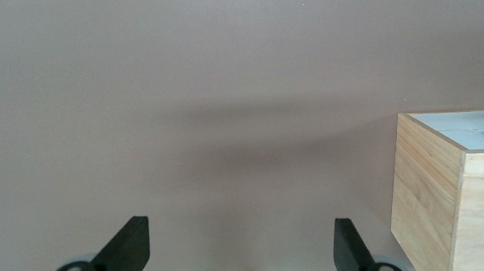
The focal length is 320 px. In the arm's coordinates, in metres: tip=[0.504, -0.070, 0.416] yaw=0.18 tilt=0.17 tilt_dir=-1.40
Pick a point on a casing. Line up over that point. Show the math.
Casing: at (455, 200)
Spot straight below the gripper: (257, 79)
Gap right in the picture ≈ 0.268 m
Gap up in the picture ≈ -0.135 m
Picture right, in the arm's axes = (cos(yaw), sin(yaw)) = (cos(0.18), sin(0.18)) = (0.984, 0.179)
Picture up, in the arm's axes = (-sin(yaw), cos(yaw)) = (-0.179, 0.984)
Move = gap right × picture right + gap up × picture up = 0.268 × (0.984, 0.179) + (-0.135) × (-0.179, 0.984) = (0.288, -0.085) m
Target = tip + move = (0.504, -0.070) + (0.288, -0.085) = (0.792, -0.155) m
Length of the move = √(0.288² + (-0.085)²) = 0.300 m
Lined up to begin with (within 0.02 m)? 0.300 ≥ 0.02, so no
